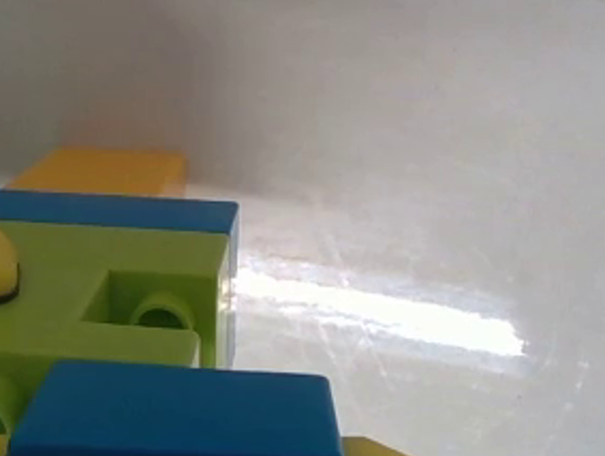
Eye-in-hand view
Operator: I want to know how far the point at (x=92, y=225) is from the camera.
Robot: 13.4 cm.
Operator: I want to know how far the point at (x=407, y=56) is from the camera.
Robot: 18.5 cm.
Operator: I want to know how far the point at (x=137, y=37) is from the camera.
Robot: 18.4 cm.
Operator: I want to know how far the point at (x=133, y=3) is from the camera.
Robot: 18.2 cm.
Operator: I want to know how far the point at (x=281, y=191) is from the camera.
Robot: 19.7 cm.
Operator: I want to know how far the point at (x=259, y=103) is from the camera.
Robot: 19.0 cm.
